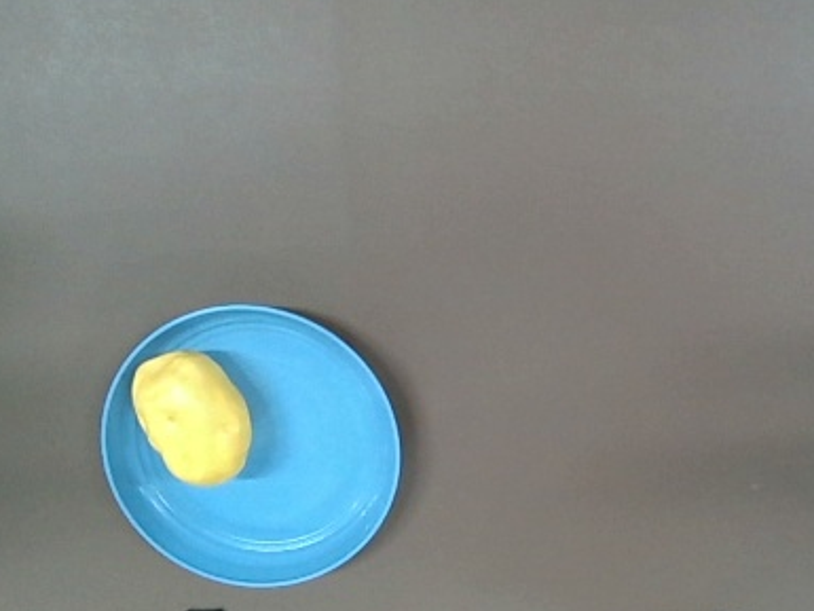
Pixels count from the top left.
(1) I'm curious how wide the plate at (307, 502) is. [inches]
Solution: 7.8 inches
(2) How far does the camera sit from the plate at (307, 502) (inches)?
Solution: 22.5 inches
